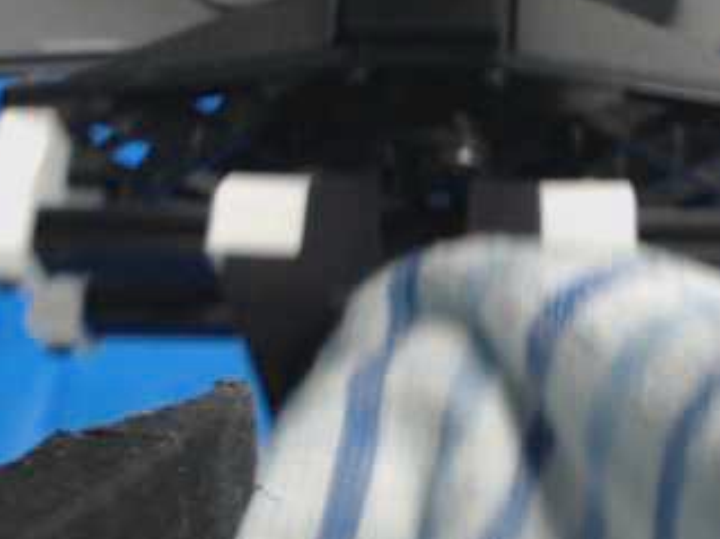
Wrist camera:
Give me the depth of the spot at (59, 165).
=> Roughly 23.8 cm
Give me the depth of the spot at (136, 73).
=> Roughly 23.4 cm
Give me the depth of the spot at (23, 447).
=> Roughly 55.4 cm
Give me the depth of the spot at (542, 533).
=> Roughly 17.2 cm
Give me the depth of the spot at (220, 350).
=> Roughly 58.0 cm
